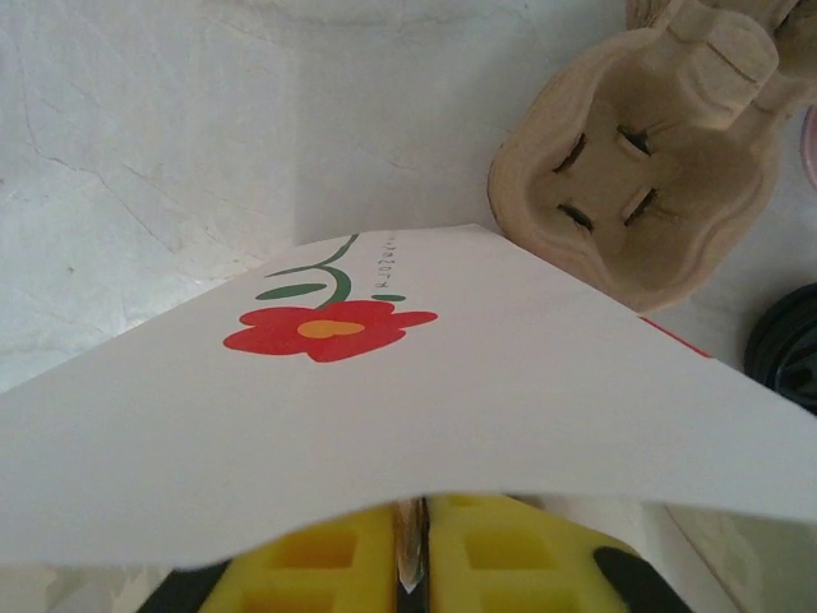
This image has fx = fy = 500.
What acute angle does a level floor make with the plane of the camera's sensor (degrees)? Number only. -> 12
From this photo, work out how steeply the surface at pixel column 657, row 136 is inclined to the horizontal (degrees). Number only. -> 72
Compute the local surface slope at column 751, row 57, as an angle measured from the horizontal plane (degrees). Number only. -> 0
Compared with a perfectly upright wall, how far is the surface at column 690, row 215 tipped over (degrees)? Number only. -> 19
